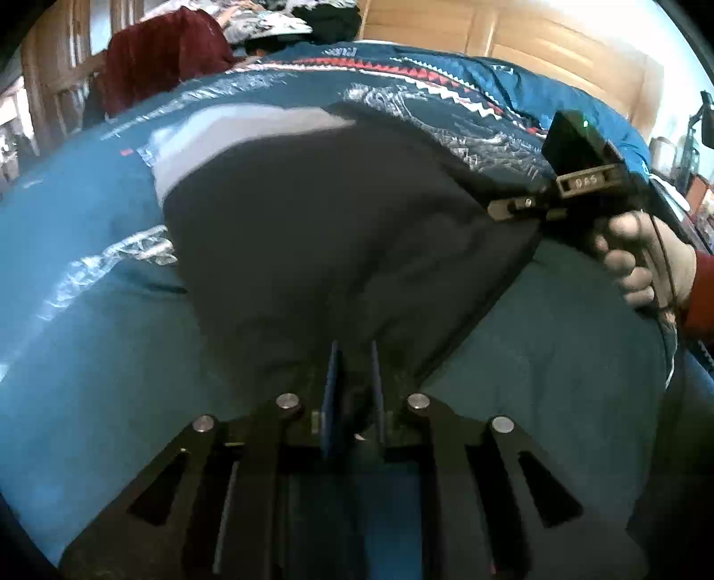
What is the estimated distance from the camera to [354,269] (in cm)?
14.3

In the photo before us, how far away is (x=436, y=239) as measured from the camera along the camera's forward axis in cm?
16.3

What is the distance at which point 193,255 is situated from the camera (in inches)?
5.70

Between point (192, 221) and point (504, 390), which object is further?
point (192, 221)

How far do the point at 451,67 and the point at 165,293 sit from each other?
0.755 m

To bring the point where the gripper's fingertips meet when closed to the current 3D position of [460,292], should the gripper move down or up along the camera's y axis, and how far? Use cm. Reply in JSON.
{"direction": "up", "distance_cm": 3.0}

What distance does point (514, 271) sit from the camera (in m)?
0.167

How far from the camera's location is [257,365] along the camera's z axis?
11.3cm

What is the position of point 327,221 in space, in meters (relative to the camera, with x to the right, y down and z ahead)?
(-0.014, -0.036, 0.155)

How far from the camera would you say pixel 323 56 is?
2.491 feet

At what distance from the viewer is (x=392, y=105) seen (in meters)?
0.370

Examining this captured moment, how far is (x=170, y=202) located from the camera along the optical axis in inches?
6.66

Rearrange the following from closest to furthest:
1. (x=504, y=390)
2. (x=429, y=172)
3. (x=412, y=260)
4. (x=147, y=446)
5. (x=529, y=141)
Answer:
(x=147, y=446) < (x=504, y=390) < (x=412, y=260) < (x=429, y=172) < (x=529, y=141)

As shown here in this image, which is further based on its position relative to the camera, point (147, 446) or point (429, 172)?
point (429, 172)

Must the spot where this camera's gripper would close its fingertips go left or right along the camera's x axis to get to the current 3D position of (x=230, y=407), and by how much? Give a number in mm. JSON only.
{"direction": "left", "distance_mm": 53}

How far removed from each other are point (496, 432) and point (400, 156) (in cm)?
20.4

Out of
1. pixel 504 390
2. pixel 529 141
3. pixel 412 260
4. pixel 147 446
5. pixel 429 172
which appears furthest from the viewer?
pixel 529 141

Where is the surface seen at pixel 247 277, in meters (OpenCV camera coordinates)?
(-0.054, -0.003, 0.135)

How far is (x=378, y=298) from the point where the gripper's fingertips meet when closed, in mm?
31

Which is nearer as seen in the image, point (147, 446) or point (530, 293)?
point (147, 446)

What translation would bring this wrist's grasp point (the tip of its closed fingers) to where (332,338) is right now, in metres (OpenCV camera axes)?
(-0.009, -0.010, -0.007)

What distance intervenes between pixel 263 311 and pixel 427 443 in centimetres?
9.4

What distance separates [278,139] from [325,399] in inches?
8.33

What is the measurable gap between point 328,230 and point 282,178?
60mm

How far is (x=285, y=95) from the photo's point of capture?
1.345ft

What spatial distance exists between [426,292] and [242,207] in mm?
122

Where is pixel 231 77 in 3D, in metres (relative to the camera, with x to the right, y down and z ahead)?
(-0.407, -0.695, 0.663)
